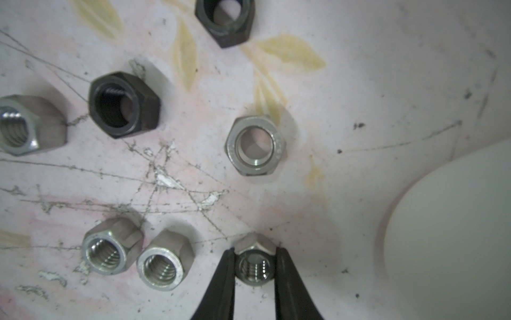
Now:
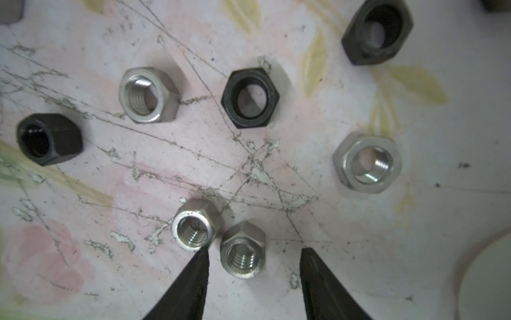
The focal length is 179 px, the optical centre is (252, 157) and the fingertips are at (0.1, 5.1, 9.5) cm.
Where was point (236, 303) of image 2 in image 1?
[181, 314]
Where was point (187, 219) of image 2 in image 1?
[100, 242]
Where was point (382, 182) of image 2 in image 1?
[269, 162]
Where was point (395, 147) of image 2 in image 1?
[272, 123]
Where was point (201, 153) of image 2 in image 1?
[102, 171]
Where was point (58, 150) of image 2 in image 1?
out of view
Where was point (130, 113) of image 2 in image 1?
[6, 147]
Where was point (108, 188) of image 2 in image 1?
[23, 227]
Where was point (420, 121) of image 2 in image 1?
[305, 90]
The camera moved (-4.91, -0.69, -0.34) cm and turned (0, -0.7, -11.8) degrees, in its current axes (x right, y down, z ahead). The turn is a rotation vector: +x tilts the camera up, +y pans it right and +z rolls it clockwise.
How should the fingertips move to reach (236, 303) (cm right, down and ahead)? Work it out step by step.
Same point in image 1: (181, 314)
Lens distortion: small
With the camera's turn undone = (181, 314) rotated by (0, 0.7, 11.8) degrees = (153, 296)
Disparity in x = 153 - 236 = -83 px
Pixels from centre = 153 - 252 = -99 px
Depth = (focal length × move right - pixels from centre × move ahead) / disparity = (179 × (-4.91) - (-99) × (-0.34)) / (-83) = (-878.89 - 33.66) / (-83) = -912.55 / (-83) = 11.0 cm
Right of the camera ≈ -1.0 cm
Down from the camera ≈ 8.3 cm
Offset = (right, down, depth) - fingertips = (-1.0, 8.3, 11.0) - (0.1, 5.1, 9.5) = (-1.1, 3.2, 1.5) cm
Between the fingers? no
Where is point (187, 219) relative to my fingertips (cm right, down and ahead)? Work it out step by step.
Same point in image 1: (100, 242)
Lens distortion: small
With the camera's turn undone = (100, 242) rotated by (0, 0.7, 11.8) degrees = (90, 209)
Disparity in x = 90 - 187 = -97 px
Pixels from centre = 90 - 252 = -162 px
Depth = (focal length × move right - pixels from centre × move ahead) / disparity = (179 × (-4.91) - (-162) × (-0.34)) / (-97) = (-878.89 - 55.08) / (-97) = -933.97 / (-97) = 9.6 cm
Right of the camera ≈ -3.5 cm
Down from the camera ≈ 3.1 cm
Offset = (right, down, depth) - fingertips = (-3.5, 3.1, 9.6) - (0.1, 5.1, 9.5) = (-3.6, -2.0, 0.1) cm
Between the fingers? maybe
